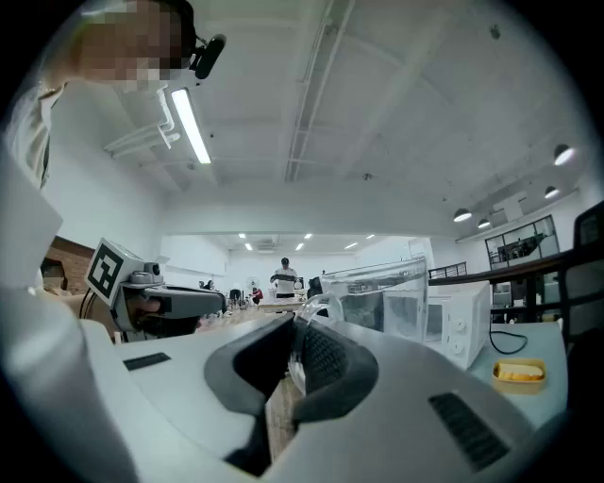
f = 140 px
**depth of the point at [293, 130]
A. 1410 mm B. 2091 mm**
B. 2091 mm

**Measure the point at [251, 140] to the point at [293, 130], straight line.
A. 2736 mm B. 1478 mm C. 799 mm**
C. 799 mm

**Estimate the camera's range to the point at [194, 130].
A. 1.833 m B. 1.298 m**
B. 1.298 m

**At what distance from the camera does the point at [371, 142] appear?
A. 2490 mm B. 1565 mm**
A. 2490 mm

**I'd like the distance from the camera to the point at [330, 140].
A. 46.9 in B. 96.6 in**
B. 96.6 in

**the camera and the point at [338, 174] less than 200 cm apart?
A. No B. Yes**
A. No

